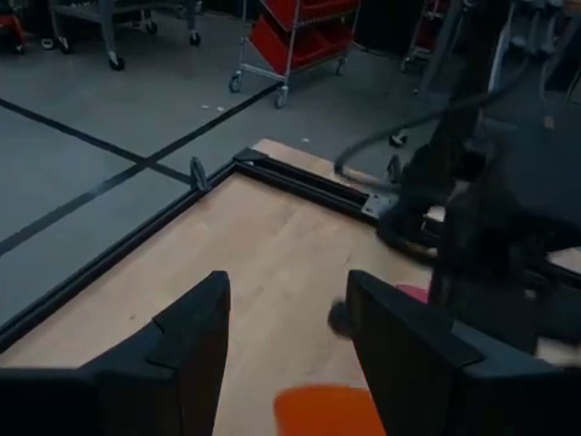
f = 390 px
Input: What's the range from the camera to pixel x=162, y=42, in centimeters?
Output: Around 407 cm.
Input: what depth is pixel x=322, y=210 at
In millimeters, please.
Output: Around 808 mm.
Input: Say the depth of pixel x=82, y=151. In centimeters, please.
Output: Its depth is about 216 cm.
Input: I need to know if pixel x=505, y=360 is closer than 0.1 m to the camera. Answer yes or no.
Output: yes
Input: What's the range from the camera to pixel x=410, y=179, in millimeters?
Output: Maybe 605 mm.
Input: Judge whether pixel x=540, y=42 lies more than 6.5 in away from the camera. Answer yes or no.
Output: yes
